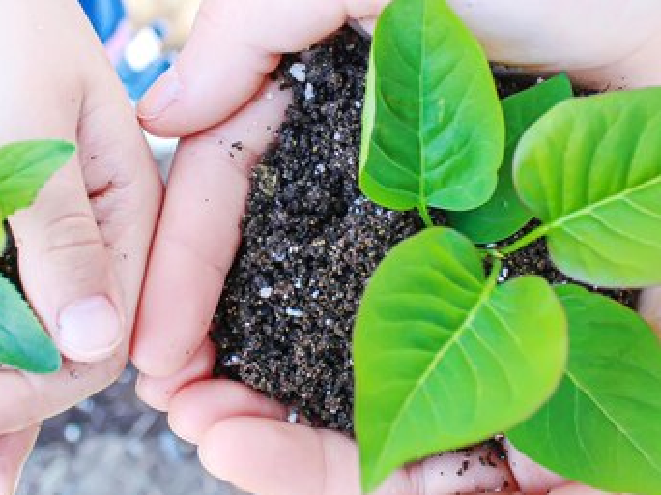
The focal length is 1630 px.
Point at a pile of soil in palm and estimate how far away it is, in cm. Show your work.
Pixel: (317, 240)
Opposite edges: (283, 403), (360, 35)
Apparent size = sqrt((360 - 283)^2 + (403 - 35)^2) = 376 px
True size: about 8.8 cm
Distance from the camera = focal length * true size / apparent size = 1630 * 8.8 / 376 = 38.1 cm
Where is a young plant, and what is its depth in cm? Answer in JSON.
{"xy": [590, 229], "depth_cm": 33.7}
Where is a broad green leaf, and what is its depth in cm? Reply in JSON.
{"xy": [644, 178], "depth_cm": 32.9}
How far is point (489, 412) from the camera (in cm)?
30.5
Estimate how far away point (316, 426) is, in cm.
38.6
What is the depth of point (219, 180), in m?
0.395
